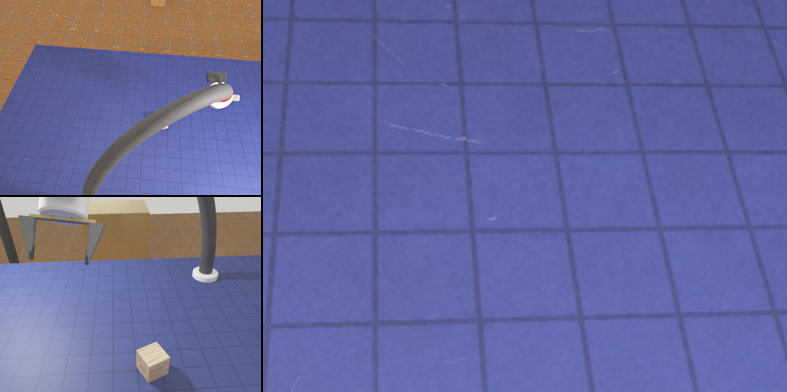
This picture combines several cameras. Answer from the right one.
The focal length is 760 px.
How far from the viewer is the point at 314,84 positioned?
46.7 cm

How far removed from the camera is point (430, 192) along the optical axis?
1.431 ft

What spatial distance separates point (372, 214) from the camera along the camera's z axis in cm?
42.2

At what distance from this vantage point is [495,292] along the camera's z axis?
407 mm

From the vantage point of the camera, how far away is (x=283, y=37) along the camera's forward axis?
484mm
